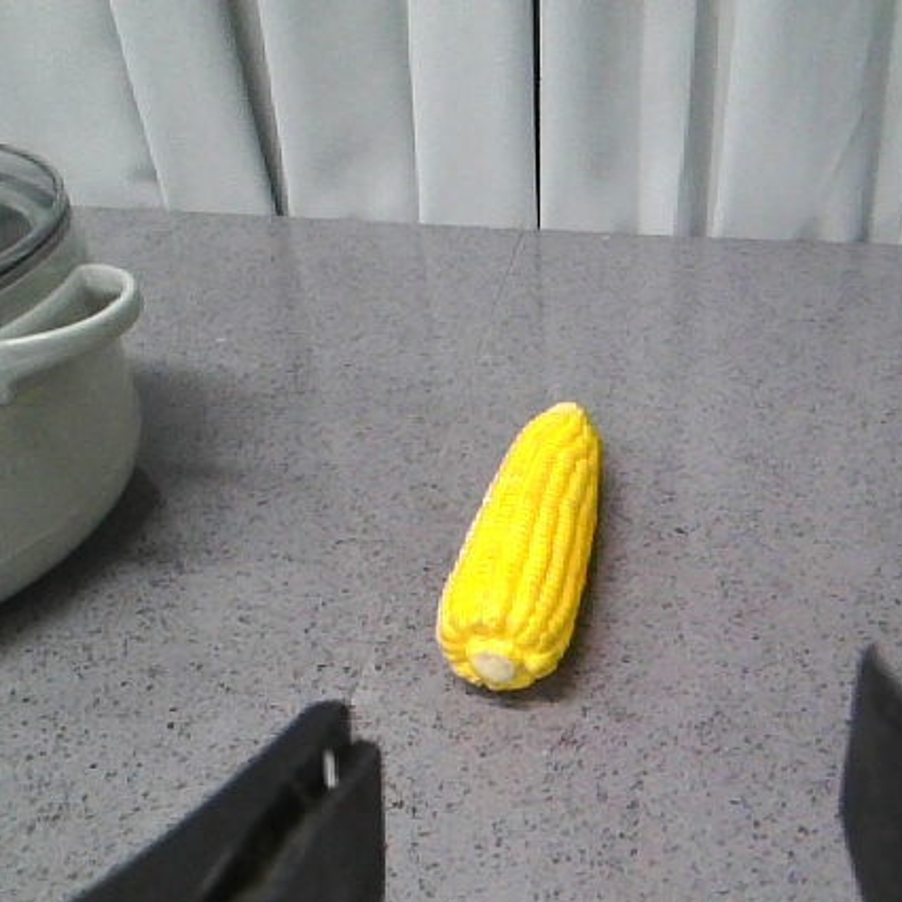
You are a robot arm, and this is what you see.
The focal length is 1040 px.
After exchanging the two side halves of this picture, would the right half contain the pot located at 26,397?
yes
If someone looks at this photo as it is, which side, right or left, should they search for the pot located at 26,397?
left
